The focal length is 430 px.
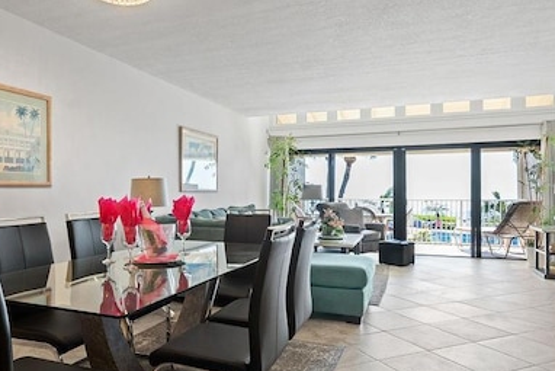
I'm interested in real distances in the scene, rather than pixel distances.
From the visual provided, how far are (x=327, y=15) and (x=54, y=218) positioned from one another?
9.04ft

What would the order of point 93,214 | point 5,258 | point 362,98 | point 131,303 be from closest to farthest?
point 131,303 < point 5,258 < point 93,214 < point 362,98

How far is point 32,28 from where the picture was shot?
325 centimetres

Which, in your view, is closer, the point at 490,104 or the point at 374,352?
the point at 374,352

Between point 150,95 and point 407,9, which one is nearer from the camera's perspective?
point 407,9

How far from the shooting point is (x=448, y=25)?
355 centimetres

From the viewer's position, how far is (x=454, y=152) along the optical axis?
25.9ft

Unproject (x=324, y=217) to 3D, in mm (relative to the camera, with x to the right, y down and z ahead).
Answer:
(614, 440, 5923)

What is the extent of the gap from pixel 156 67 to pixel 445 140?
5.20 m

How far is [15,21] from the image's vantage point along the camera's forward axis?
3094mm

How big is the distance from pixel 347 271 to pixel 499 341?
3.98 ft

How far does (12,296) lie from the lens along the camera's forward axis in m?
1.69

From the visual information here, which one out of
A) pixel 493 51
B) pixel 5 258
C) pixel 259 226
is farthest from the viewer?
pixel 493 51

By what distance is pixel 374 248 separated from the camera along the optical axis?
7792mm

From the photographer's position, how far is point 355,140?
8.13m

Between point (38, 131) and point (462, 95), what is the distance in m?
5.21

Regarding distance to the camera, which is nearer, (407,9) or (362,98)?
(407,9)

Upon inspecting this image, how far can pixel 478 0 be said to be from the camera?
312 centimetres

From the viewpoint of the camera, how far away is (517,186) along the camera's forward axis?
759cm

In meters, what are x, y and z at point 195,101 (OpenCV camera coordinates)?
(-1.18, -1.19, 5.97)

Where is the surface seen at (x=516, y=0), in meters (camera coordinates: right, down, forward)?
(1.62, -1.26, 3.14)

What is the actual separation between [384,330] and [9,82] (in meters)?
3.55
